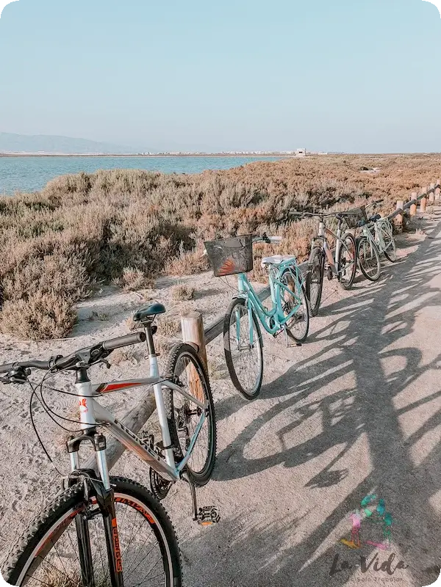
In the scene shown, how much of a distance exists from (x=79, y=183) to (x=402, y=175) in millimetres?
25074

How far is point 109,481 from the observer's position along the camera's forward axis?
1.60 m

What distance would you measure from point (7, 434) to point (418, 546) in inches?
125

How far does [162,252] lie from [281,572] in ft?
24.1

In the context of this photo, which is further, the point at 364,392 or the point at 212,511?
the point at 364,392

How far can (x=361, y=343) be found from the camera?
5.19m

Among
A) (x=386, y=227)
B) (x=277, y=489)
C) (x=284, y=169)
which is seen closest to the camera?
(x=277, y=489)

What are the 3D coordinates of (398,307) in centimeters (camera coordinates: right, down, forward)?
(275, 21, 647)

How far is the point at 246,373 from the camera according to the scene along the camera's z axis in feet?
13.3

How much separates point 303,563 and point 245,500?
1.90ft

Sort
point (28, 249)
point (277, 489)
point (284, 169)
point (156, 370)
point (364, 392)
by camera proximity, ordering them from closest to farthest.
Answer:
1. point (156, 370)
2. point (277, 489)
3. point (364, 392)
4. point (28, 249)
5. point (284, 169)

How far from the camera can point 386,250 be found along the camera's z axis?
916cm

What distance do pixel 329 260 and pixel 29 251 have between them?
5.22m

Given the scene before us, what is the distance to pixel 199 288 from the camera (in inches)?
296

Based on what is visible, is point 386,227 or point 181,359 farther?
point 386,227

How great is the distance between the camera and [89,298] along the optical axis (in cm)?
712

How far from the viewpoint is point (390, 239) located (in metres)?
9.09

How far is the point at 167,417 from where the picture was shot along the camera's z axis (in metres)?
2.42

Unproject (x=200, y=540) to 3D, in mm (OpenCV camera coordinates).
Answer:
(-122, 1497, 2527)

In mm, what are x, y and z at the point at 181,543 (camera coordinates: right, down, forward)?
(-234, 1514, 2527)

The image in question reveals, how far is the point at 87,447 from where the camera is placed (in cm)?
339

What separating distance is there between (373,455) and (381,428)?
396 mm

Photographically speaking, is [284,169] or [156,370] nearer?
[156,370]
